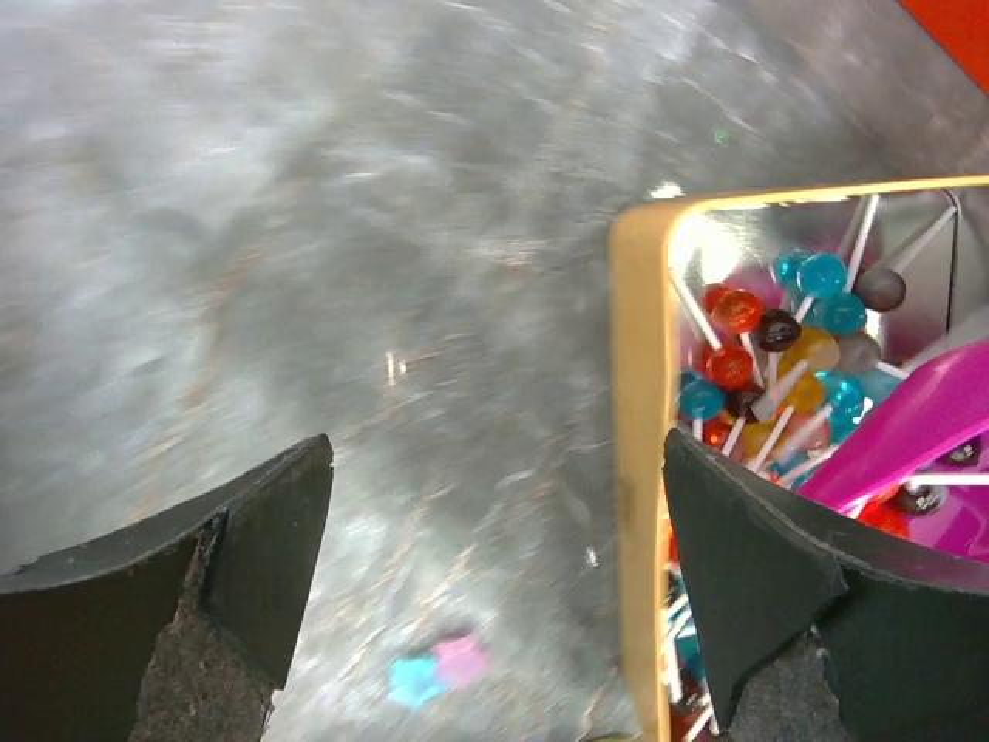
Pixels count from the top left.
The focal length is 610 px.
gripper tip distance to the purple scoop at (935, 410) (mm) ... 105
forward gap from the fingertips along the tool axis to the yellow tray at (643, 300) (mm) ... 47
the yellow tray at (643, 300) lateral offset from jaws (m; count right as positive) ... 0.04
